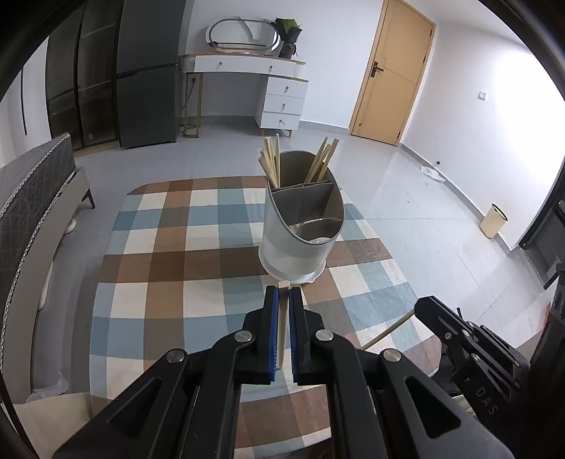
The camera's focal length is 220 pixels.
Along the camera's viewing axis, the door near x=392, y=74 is 70 in out.
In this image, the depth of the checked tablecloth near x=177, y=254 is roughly 14 in.
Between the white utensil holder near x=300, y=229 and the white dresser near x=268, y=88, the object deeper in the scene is the white dresser.
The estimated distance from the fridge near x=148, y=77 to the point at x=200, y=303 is 63 in.
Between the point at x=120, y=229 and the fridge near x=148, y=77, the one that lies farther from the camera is the fridge near x=148, y=77.
